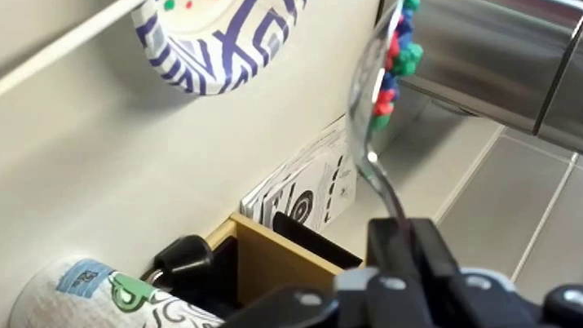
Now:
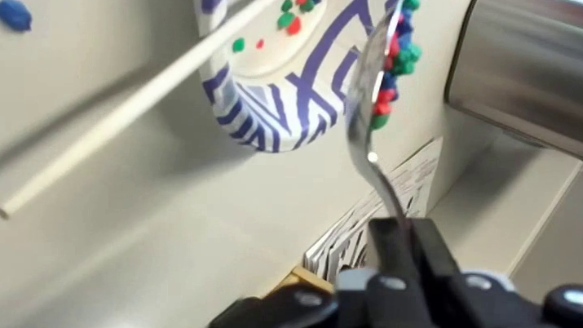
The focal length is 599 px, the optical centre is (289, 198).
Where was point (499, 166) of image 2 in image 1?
[427, 133]
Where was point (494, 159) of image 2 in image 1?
[422, 126]
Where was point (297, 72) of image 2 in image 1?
[222, 30]
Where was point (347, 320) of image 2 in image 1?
on the gripper
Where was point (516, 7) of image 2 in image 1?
out of view
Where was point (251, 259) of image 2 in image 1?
[191, 201]
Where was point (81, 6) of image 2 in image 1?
out of view
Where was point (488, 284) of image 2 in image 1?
on the gripper
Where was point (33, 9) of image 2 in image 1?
out of view
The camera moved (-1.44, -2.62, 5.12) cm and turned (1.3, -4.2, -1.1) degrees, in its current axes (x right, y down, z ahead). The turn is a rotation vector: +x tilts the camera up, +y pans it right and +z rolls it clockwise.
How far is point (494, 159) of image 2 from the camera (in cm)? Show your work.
In image 1: (422, 126)
Lens distortion: small
With the camera's turn undone = (422, 126) rotated by (-1.3, 4.2, 1.1) degrees = (470, 142)
Parallax in x = 470 − 494 = -24 px
Pixels from centre = 470 − 289 = 181 px
Depth = (focal length × move right − pixels from centre × move ahead) ÷ parallax = (599 × (-1.44) − 181 × 5.12) ÷ (-24) = (-862.56 − 926.72) ÷ (-24) = -1789.28 ÷ (-24) = 74.6 cm
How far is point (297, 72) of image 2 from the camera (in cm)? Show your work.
In image 1: (222, 30)
Lens distortion: small
With the camera's turn undone = (222, 30) rotated by (-1.3, 4.2, 1.1) degrees = (270, 45)
Parallax in x = 270 − 297 = -27 px
Pixels from centre = 270 − 289 = -19 px
Depth = (focal length × move right − pixels from centre × move ahead) ÷ parallax = (599 × (-1.44) − (-19) × 5.12) ÷ (-27) = (-862.56 − (-97.28)) ÷ (-27) = -765.28 ÷ (-27) = 28.3 cm
